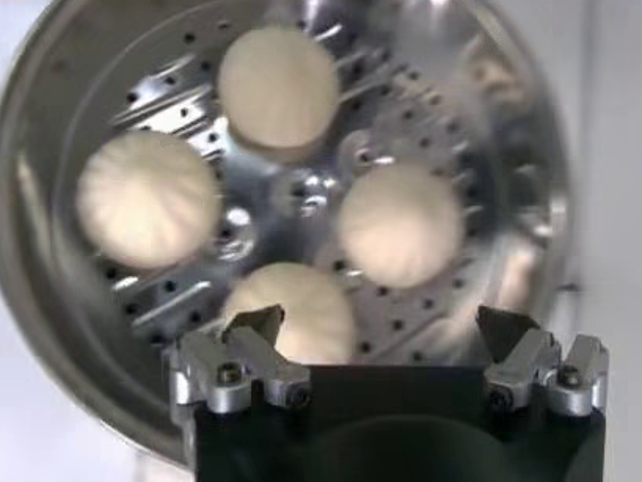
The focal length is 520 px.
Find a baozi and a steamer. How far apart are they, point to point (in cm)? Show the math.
Baozi: pixel (399, 222), depth ≈ 29.1 cm
Steamer: pixel (38, 140), depth ≈ 26.6 cm
Difference in the image plane ≈ 19.5 cm
Depth difference = 29.1 − 26.6 = 2.5 cm
Distance = √(difference in the image plane² + depth difference²) = √(19.5² + 2.5²) = 19.7 cm
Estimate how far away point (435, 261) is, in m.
0.301
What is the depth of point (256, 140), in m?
0.318
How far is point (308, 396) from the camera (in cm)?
14.8
